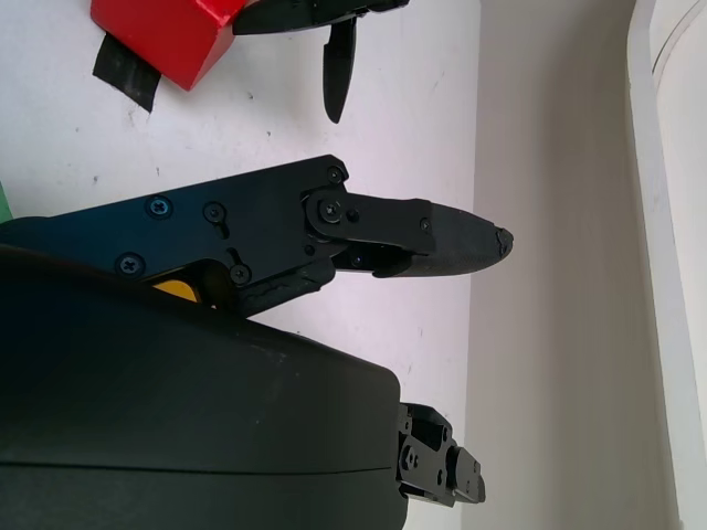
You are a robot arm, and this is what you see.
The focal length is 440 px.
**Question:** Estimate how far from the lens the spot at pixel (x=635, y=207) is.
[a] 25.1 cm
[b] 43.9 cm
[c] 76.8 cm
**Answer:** c

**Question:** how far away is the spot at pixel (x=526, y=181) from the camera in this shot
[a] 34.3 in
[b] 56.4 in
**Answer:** a

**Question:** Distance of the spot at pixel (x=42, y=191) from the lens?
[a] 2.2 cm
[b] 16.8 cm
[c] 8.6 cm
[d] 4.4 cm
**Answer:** b

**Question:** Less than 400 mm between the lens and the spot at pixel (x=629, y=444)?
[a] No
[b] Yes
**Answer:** a

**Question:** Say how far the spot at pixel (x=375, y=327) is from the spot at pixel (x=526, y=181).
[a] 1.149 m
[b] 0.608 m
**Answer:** b

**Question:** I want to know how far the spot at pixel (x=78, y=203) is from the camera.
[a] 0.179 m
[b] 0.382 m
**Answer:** a

